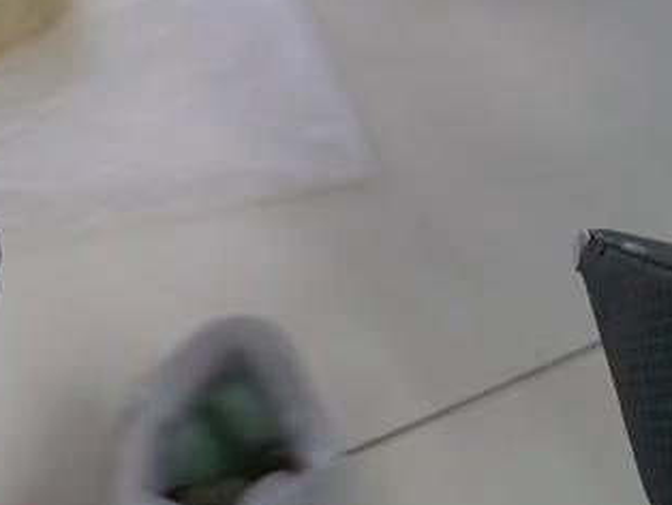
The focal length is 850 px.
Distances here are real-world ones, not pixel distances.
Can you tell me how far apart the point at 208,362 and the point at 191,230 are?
0.351 ft

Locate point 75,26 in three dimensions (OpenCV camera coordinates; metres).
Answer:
(-0.122, -0.107, 0.381)

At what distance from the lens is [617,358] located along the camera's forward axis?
0.100m

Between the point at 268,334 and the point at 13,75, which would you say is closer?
the point at 268,334

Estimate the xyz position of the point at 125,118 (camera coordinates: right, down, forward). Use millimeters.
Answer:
(-89, -57, 349)

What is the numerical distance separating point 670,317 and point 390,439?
19.1 centimetres

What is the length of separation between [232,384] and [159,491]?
0.110ft

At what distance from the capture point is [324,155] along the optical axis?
1.139ft

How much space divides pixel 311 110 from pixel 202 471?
19.4 centimetres

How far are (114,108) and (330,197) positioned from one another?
0.103m

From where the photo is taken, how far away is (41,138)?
1.111 ft

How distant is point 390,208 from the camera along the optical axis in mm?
333

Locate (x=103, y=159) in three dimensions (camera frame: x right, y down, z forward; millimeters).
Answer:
(-94, -38, 334)

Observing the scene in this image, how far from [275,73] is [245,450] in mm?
205

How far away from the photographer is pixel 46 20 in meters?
0.375

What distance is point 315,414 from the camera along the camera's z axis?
226mm

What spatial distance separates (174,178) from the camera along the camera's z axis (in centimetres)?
33.1

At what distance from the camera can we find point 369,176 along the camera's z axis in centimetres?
34.2

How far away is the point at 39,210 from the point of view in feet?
1.032
